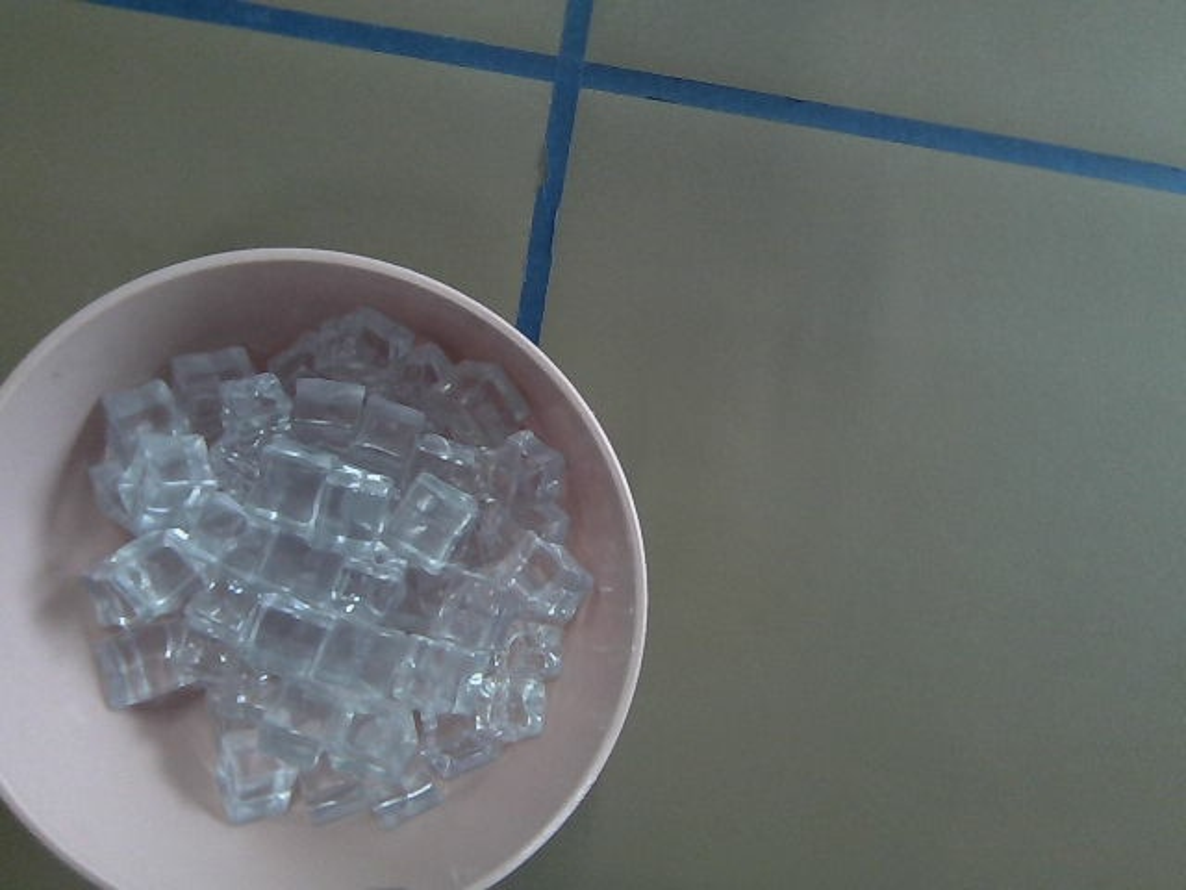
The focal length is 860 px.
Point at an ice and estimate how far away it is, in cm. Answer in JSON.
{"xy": [141, 672], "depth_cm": 29.1}
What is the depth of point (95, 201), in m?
0.330
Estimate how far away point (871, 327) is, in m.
0.345
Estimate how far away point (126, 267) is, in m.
0.332
